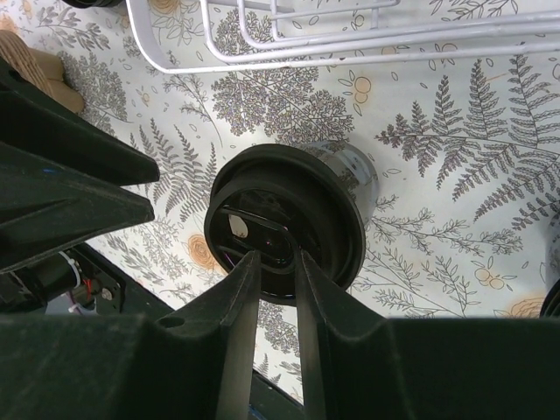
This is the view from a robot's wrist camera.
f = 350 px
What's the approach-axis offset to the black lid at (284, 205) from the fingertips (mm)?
23
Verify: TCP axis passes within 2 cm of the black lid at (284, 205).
Yes.
